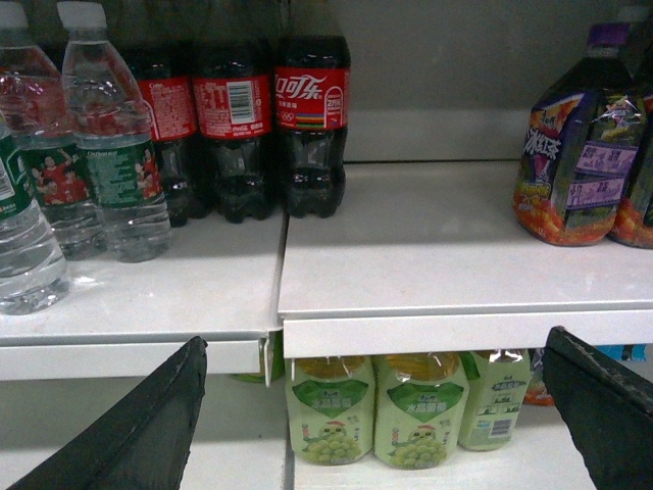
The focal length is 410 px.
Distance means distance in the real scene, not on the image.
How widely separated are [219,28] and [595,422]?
43.3cm

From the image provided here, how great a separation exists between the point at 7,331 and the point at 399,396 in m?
0.34

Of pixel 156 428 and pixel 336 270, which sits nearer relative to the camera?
pixel 156 428

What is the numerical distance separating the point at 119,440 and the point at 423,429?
412mm

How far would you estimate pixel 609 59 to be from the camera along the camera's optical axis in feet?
1.18

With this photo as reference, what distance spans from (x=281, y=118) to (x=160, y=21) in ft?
0.64

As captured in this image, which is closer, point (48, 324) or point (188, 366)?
point (188, 366)

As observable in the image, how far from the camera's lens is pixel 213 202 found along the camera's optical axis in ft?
1.59

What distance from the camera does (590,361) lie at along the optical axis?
0.272 feet

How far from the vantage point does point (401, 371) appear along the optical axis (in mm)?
402

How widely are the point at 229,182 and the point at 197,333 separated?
7.34 inches

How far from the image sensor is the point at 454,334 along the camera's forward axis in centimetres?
31.8

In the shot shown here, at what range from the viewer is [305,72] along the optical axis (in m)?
0.38

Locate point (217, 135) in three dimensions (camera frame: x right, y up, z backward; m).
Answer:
(-0.119, 0.120, -0.408)

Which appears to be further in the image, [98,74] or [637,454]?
[98,74]

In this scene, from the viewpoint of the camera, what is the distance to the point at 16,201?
0.30 metres

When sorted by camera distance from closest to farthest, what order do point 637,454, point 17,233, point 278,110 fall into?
1. point 637,454
2. point 17,233
3. point 278,110

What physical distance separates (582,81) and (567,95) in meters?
0.01

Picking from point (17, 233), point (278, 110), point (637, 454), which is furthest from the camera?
point (278, 110)

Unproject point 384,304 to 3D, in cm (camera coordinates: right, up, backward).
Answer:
(3.8, -3.9, -32.5)

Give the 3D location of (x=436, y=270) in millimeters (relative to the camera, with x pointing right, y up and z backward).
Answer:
(91, -13, -371)

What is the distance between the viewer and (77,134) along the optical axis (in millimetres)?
336

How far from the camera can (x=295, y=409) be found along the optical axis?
1.407 feet
